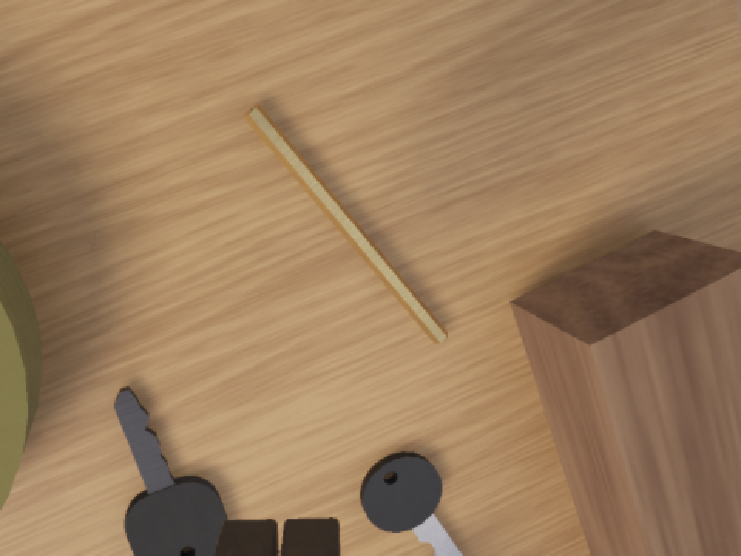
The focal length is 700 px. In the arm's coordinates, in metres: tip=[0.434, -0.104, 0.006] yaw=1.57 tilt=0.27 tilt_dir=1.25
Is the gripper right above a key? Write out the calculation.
Key: at (165, 498)
Spot straight below the gripper: (237, 404)
Error right in the image: about -0.019 m
Error up in the image: about -0.020 m
Image right, in the arm's axes = (cos(yaw), sin(yaw)) = (cos(1.57), sin(1.57)) = (0.001, 1.000)
Image up, in the arm's axes = (-sin(yaw), cos(yaw)) = (-1.000, 0.001)
Move = error right * image right + error up * image up = -0.019 * (0.001, 1.000) + (-0.020) * (-1.000, 0.001) = (0.020, -0.019) m
New position = tip + move = (0.434, -0.104) + (0.020, -0.019) = (0.454, -0.123) m
Length of the move = sqrt(0.020^2 + (-0.019)^2) = 0.028 m
Lined up (within 0.02 m)? 0.028 >= 0.02, so no
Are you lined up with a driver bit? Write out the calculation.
Driver bit: at (343, 221)
Spot straight below the gripper: (237, 404)
Error right in the image: about 0.028 m
Error up in the image: about 0.045 m
Image right, in the arm's axes = (cos(yaw), sin(yaw)) = (cos(1.57), sin(1.57)) = (0.001, 1.000)
Image up, in the arm's axes = (-sin(yaw), cos(yaw)) = (-1.000, 0.001)
Move = error right * image right + error up * image up = 0.028 * (0.001, 1.000) + 0.045 * (-1.000, 0.001) = (-0.045, 0.028) m
New position = tip + move = (0.434, -0.104) + (-0.045, 0.028) = (0.389, -0.076) m
Length of the move = sqrt((-0.045)^2 + 0.028^2) = 0.053 m
Lined up (within 0.02 m)? 0.053 >= 0.02, so no
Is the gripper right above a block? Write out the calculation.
Block: at (669, 402)
Spot straight below the gripper: (237, 404)
Error right in the image: about 0.097 m
Error up in the image: about 0.002 m
Image right, in the arm's axes = (cos(yaw), sin(yaw)) = (cos(1.57), sin(1.57)) = (0.001, 1.000)
Image up, in the arm's axes = (-sin(yaw), cos(yaw)) = (-1.000, 0.001)
Move = error right * image right + error up * image up = 0.097 * (0.001, 1.000) + 0.002 * (-1.000, 0.001) = (-0.002, 0.097) m
New position = tip + move = (0.434, -0.104) + (-0.002, 0.097) = (0.432, -0.007) m
Length of the move = sqrt((-0.002)^2 + 0.097^2) = 0.097 m
Lined up (within 0.02 m)? 0.097 >= 0.02, so no
